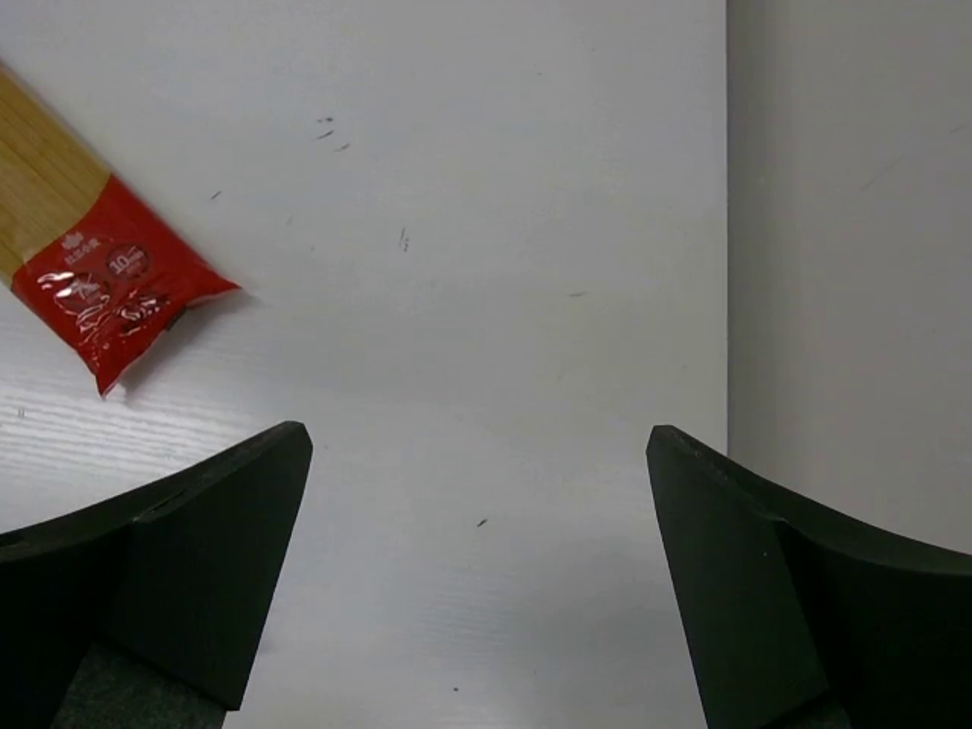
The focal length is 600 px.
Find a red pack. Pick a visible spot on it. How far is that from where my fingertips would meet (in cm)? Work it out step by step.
Where the fingertips would meet: at (476, 436), depth ≈ 14.9 cm
Red pack: at (91, 258), depth ≈ 31.0 cm
Ahead = object depth - fingertip depth = 31.0 - 14.9 = 16.1 cm
Right of the fingertips ≈ -20.9 cm
Down from the fingertips ≈ -7.2 cm
Distance = √(ahead² + right² + down²) = √(16.1² + (-20.9)² + (-7.2)²) = 27.3 cm
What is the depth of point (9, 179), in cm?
31.2
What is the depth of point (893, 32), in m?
0.446
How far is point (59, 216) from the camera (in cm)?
31.3
